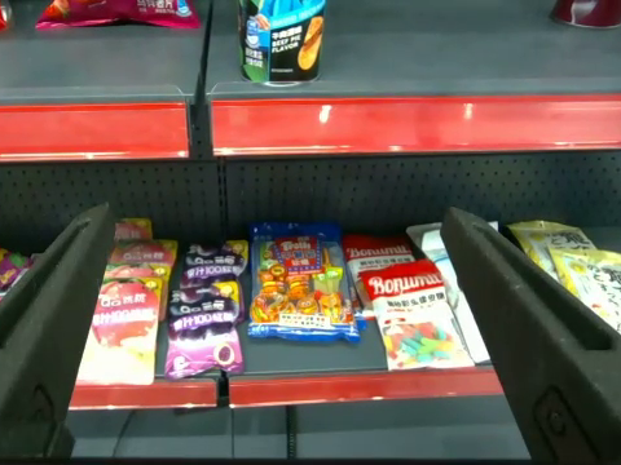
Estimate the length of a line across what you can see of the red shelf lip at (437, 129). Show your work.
Actual size: about 3.9 cm
Endpoints: (437, 97), (438, 151)
Apparent size = sqrt((438 - 437)^2 + (151 - 97)^2) = 54 px
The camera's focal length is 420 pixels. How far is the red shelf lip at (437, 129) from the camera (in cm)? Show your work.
Distance = focal length * actual size / apparent size = 420 * 3.9 / 54 = 30.3 cm
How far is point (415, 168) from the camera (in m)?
0.706
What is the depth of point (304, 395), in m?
0.596
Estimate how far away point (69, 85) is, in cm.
32.0
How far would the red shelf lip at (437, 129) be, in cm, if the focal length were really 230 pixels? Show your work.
Distance = focal length * actual size / apparent size = 230 * 3.9 / 54 = 16.6 cm
